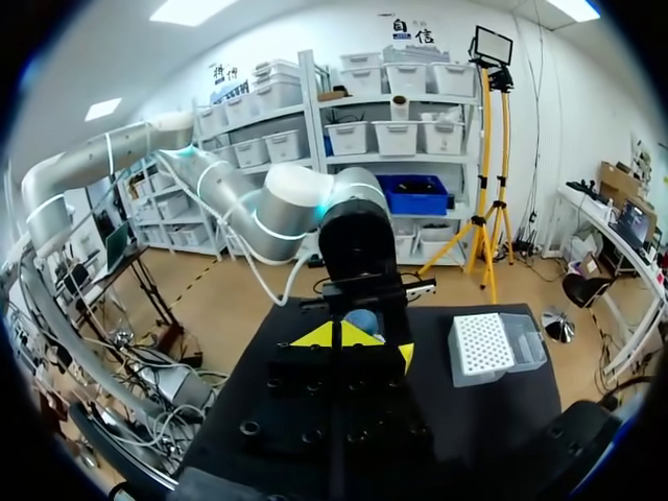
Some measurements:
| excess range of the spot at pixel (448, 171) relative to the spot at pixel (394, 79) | 0.62 meters |
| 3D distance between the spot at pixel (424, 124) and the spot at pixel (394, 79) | 0.37 meters |
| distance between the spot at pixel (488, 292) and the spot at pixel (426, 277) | 0.55 meters |
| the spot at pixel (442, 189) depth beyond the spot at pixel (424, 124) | 0.33 meters |
